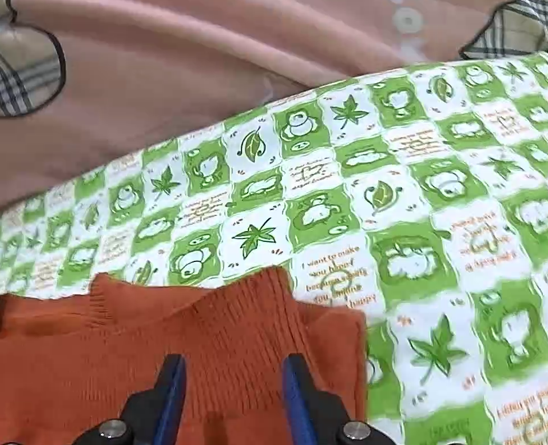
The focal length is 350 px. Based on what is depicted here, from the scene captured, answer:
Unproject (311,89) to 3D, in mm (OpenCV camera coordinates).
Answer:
(35, -118, 296)

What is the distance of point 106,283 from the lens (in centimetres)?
21.0

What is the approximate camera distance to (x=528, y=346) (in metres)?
0.121

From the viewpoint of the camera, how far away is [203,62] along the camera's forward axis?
277mm

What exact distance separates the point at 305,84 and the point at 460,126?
0.135 m

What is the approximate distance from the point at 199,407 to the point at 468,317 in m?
0.130

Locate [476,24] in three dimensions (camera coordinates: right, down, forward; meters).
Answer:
(0.197, -0.196, 0.258)

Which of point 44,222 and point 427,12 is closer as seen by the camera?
point 427,12

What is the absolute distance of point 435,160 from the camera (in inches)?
8.20

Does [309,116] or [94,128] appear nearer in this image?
[309,116]

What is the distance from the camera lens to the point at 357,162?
0.232 meters

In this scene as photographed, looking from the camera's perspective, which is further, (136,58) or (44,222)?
(44,222)

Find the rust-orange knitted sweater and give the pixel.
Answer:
[99, 388]

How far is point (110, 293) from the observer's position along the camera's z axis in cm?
20.3

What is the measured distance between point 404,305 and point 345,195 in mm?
81

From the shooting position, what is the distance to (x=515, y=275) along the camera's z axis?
0.142 meters

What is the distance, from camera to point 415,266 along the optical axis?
163 mm

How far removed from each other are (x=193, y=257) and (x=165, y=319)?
5.3 centimetres
